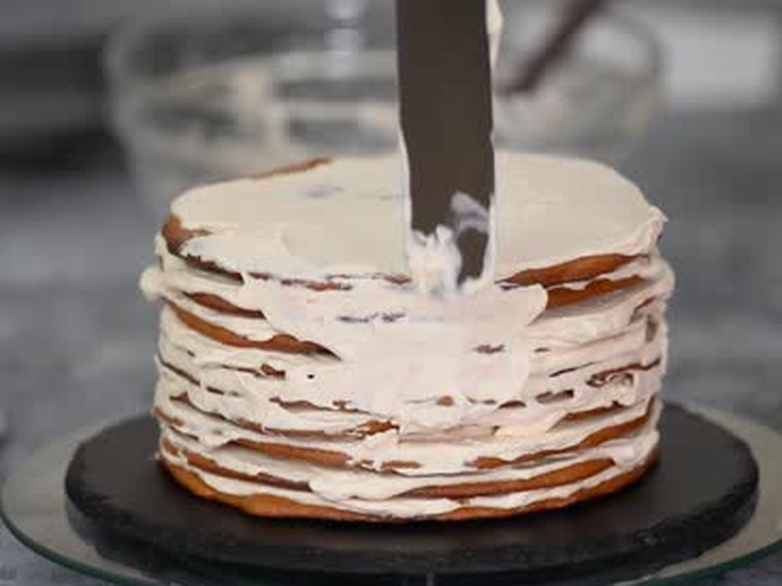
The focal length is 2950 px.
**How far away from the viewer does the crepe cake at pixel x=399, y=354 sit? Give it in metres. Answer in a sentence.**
The estimated depth of the crepe cake at pixel x=399, y=354 from the camera is 1.044 m.

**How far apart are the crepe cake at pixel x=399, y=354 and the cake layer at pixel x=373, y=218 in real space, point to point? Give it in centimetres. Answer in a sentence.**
Measured in 3D, the distance from the crepe cake at pixel x=399, y=354 to the cake layer at pixel x=373, y=218 is 8.0 cm.

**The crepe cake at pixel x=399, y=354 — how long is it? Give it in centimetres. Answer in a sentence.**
Judging from the image, the crepe cake at pixel x=399, y=354 is about 18.2 cm long.

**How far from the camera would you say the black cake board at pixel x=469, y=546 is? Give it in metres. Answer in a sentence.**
From where the picture was taken, the black cake board at pixel x=469, y=546 is about 1.042 m away.

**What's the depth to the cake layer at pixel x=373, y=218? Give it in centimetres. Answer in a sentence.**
The cake layer at pixel x=373, y=218 has a depth from the camera of 110.5 cm.

